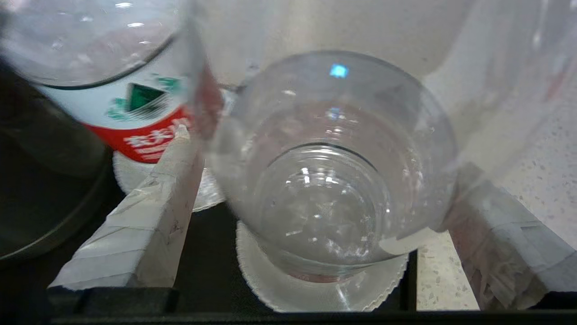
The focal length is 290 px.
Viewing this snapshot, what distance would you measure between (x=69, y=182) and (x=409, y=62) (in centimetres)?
28.8

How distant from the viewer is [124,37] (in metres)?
0.111

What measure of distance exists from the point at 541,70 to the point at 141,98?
325 mm

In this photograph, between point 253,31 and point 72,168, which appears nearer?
point 72,168

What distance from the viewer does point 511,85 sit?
0.835 ft

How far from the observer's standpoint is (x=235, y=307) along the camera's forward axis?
178mm

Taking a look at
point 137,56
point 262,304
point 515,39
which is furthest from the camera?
point 515,39

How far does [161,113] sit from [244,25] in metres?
0.200

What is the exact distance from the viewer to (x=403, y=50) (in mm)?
276

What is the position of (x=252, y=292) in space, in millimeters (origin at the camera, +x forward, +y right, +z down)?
(180, -23, 80)

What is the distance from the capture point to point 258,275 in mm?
181

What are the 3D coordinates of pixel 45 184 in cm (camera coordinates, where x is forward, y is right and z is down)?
(17.5, -14.9, 1.3)

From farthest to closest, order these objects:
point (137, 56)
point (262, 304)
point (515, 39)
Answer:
point (515, 39) → point (262, 304) → point (137, 56)

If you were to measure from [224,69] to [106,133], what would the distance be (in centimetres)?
15.8

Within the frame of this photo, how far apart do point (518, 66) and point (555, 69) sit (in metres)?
0.030

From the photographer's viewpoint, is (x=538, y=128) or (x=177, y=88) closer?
(x=177, y=88)

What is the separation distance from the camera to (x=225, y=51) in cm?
28.2

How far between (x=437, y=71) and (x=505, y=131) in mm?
77

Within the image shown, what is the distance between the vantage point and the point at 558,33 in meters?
0.272

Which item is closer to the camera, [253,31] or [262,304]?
[262,304]

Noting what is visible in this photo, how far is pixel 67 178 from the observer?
18.4 cm

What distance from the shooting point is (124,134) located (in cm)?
13.8

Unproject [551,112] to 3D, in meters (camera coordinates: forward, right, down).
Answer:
(0.238, 0.218, -0.042)
